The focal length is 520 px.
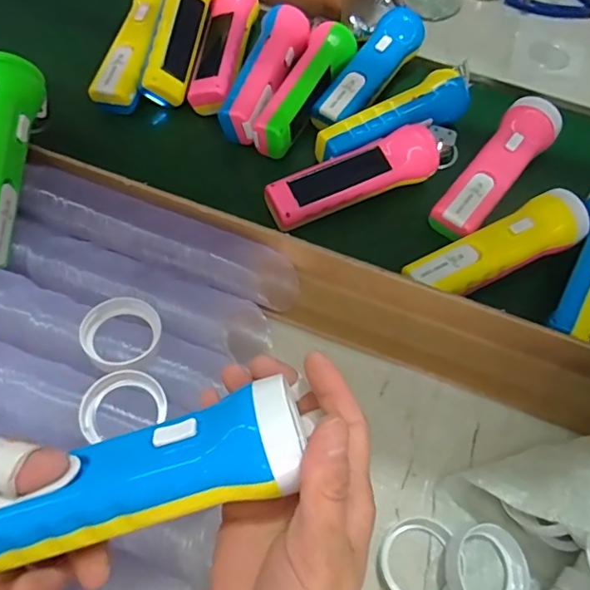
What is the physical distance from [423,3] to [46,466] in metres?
0.614

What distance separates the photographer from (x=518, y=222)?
44.4cm

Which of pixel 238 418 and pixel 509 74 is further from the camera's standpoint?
pixel 509 74

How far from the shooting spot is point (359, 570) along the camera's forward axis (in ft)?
0.733

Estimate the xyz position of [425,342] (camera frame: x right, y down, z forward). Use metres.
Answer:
(0.106, 0.038, 0.424)

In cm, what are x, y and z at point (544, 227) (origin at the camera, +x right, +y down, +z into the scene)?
(21.1, -5.7, 44.4)

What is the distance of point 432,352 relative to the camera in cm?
42.5

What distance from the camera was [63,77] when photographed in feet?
2.308

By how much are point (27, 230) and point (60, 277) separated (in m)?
0.048

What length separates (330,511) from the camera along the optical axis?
8.36 inches

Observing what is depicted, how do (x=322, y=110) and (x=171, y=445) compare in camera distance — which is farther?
(x=322, y=110)

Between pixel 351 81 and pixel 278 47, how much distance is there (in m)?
0.084

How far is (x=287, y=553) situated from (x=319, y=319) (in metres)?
0.238

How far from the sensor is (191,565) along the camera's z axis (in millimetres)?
329

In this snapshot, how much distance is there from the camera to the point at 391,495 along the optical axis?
37.1cm

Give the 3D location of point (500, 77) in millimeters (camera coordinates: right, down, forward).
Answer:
(232, -246, 589)

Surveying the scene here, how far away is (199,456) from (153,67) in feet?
1.312

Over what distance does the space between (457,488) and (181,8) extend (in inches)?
19.59

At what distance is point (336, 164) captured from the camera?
1.527 ft

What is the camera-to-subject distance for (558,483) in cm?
32.1

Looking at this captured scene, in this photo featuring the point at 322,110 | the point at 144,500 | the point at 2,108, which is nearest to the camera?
the point at 144,500

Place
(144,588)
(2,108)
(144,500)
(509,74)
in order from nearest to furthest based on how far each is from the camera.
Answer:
(144,500)
(144,588)
(2,108)
(509,74)

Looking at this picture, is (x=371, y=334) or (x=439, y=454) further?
(x=371, y=334)
